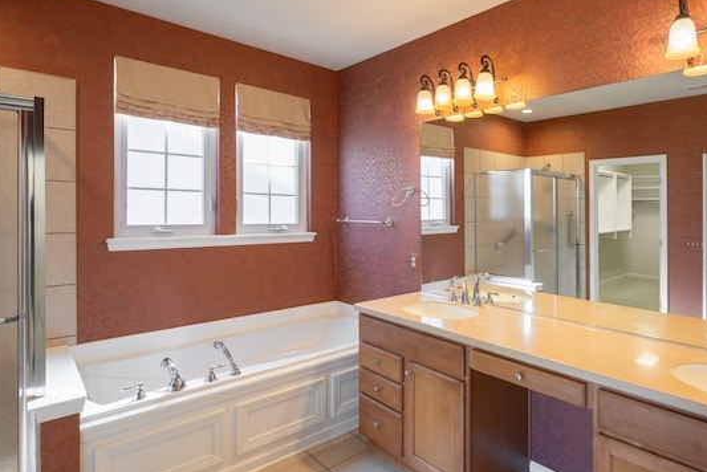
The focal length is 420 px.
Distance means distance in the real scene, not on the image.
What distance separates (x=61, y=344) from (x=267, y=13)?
7.06ft

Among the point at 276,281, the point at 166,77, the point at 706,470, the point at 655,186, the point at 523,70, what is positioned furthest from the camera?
the point at 276,281

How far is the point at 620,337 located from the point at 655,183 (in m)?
0.65

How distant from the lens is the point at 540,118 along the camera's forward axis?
2.14 metres

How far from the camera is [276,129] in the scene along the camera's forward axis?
3099mm

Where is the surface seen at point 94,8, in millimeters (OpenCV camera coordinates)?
(-1409, -1240, 2433)

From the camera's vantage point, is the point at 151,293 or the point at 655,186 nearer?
the point at 655,186

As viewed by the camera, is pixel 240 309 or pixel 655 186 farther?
pixel 240 309

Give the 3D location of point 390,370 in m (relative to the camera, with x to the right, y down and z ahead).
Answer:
(0.19, 0.68, 2.12)

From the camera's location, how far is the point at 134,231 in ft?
8.49

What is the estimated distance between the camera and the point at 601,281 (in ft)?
6.17

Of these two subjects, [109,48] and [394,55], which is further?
[394,55]

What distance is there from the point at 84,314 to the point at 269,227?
1.25 meters

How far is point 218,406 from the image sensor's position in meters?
2.08

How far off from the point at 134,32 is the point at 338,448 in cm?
267

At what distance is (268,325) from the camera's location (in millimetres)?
3117

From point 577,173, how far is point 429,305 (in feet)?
3.43

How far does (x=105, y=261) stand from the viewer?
248cm

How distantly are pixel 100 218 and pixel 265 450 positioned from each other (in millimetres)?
1576

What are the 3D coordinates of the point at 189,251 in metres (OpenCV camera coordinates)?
(-1.05, 0.10, 2.77)

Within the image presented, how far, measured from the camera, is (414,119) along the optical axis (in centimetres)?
282

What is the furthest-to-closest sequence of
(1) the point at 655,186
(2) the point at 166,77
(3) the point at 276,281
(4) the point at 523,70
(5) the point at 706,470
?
(3) the point at 276,281 > (2) the point at 166,77 > (4) the point at 523,70 > (1) the point at 655,186 > (5) the point at 706,470

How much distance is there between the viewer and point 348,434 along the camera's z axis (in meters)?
2.54
